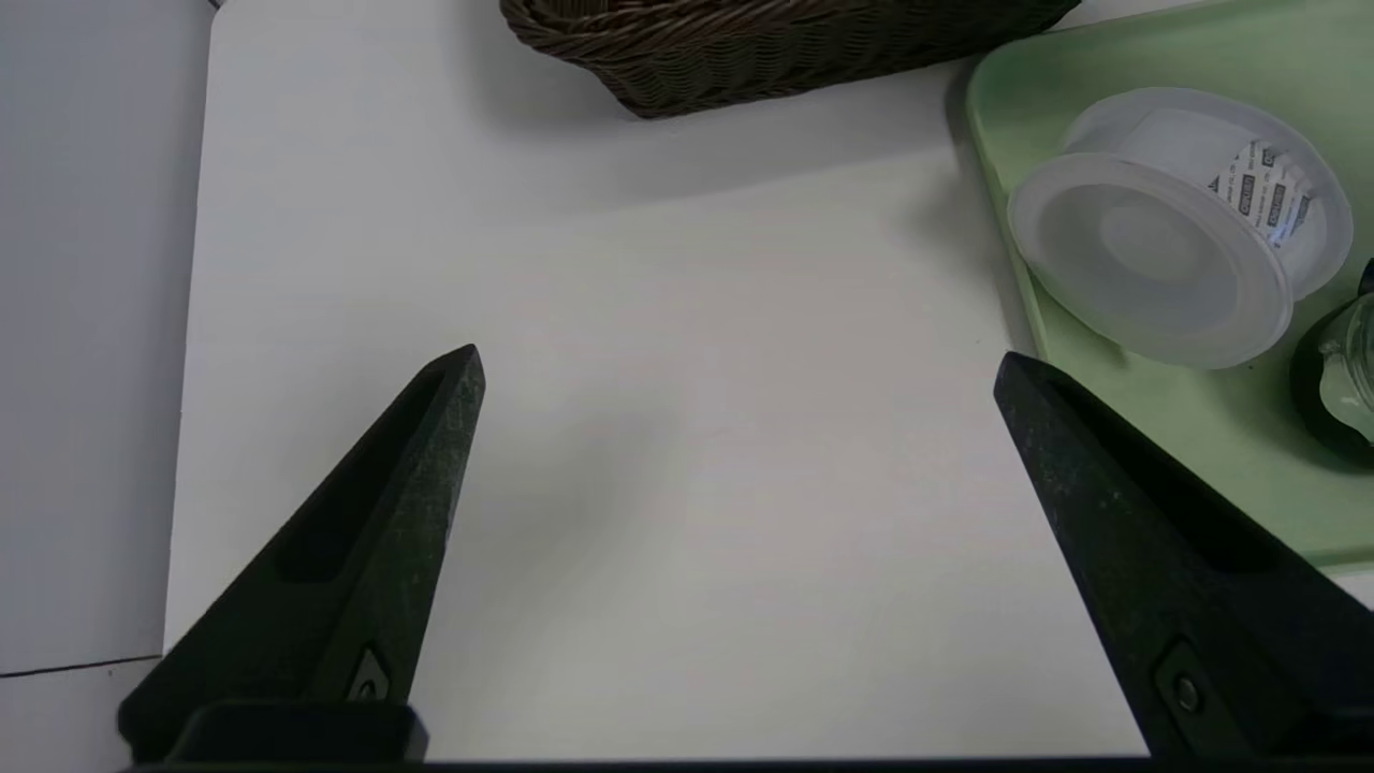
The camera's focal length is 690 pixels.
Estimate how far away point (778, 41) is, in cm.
30.7
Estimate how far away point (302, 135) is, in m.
0.405
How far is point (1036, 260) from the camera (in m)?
0.301
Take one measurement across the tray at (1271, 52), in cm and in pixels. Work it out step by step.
Real span ~ 14.3 cm
Opposite edges: (1019, 283), (1356, 283)
Span in pixels = 1356 - 1019 = 337 px
